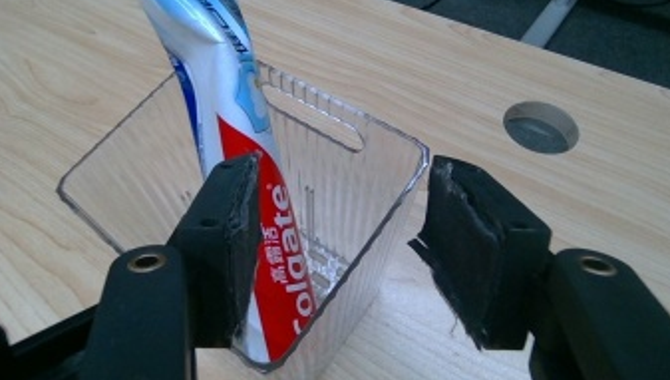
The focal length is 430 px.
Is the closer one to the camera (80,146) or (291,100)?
(291,100)

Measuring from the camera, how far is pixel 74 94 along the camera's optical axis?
0.333m

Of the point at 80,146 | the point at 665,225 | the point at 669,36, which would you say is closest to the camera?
the point at 665,225

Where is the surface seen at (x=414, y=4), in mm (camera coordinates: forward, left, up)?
(1490, -274, 641)

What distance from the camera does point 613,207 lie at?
274 mm

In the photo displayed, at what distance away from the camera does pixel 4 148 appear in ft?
0.990

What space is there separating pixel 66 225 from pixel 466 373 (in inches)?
9.81

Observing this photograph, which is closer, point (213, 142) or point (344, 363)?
point (213, 142)

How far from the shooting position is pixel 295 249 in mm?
174

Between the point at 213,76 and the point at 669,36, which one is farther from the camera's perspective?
the point at 669,36

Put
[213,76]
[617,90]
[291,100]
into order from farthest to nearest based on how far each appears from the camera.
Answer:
[617,90]
[291,100]
[213,76]

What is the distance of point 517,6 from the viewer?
1475 millimetres

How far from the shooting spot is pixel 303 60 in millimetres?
355

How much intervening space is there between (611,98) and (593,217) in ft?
0.367

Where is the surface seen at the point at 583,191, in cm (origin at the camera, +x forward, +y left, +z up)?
(28.1, -15.6, -0.1)

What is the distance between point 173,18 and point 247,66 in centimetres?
3.1

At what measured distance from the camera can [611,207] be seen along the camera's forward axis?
0.899 ft

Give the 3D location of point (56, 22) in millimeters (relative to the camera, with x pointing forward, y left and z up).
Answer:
(387, 264, 159)

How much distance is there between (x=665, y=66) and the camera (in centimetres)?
131.2

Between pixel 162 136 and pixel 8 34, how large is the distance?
0.323m

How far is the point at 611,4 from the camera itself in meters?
1.486

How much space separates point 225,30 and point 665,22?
175.4 centimetres

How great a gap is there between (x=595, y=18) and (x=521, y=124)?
1415 mm
